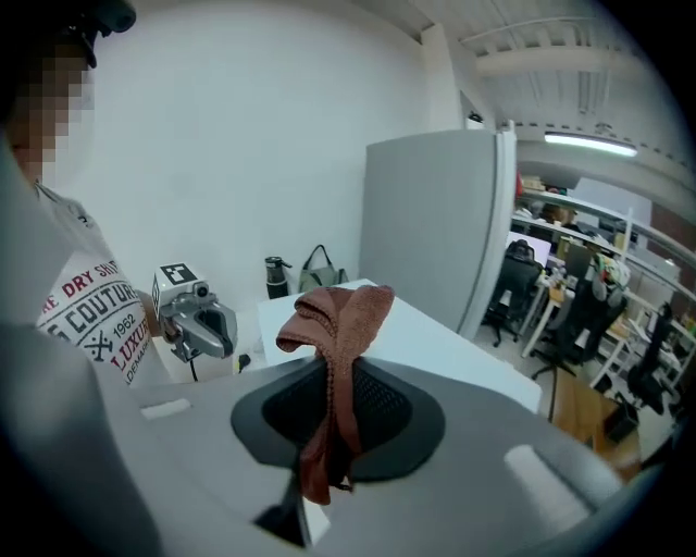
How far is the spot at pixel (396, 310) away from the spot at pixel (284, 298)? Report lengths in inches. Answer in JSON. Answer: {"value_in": 10.0}
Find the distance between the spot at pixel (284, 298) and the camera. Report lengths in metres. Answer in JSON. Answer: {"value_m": 0.369}
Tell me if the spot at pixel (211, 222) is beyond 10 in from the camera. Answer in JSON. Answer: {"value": true}
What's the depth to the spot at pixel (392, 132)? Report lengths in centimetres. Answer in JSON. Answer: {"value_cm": 76.1}
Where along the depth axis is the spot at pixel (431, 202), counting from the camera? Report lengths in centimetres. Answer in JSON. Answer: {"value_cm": 49.4}
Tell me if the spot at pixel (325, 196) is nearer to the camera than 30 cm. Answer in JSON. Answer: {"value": false}
